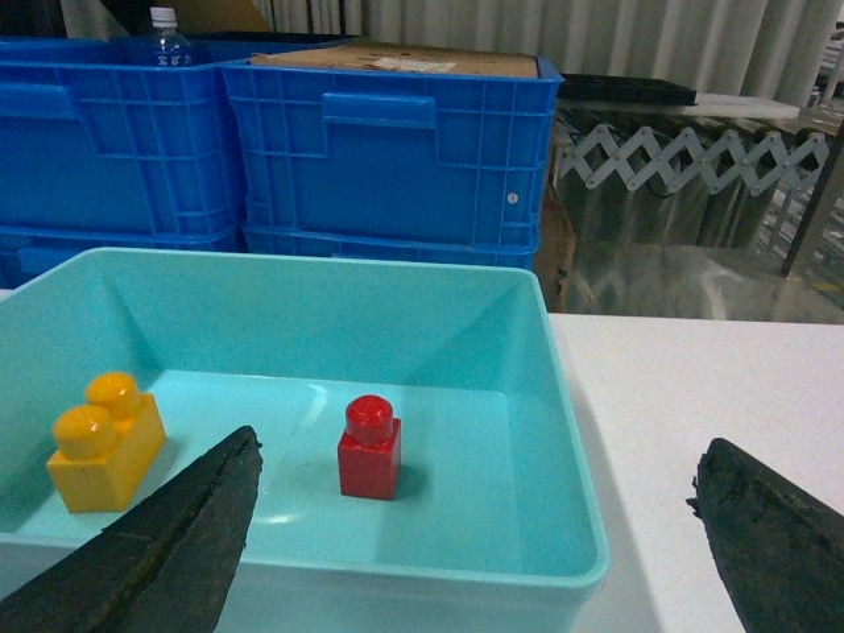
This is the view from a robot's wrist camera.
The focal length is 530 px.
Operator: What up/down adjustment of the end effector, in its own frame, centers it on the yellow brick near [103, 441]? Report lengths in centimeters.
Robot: It's 11.8 cm down.
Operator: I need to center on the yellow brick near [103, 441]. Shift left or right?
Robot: left
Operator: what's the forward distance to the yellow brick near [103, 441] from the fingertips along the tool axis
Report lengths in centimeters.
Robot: Something like 12.9 cm.
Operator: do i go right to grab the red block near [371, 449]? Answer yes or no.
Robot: no
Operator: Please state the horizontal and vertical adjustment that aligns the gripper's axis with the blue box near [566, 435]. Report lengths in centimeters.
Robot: You'd move 4.6 cm right and 7.9 cm down.
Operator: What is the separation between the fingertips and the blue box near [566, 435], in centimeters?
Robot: approx 13.1 cm
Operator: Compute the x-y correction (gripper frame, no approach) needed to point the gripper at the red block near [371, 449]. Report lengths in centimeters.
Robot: Go 4.4 cm left and 13.0 cm down.
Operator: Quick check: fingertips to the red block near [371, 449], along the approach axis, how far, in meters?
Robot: 0.140 m.
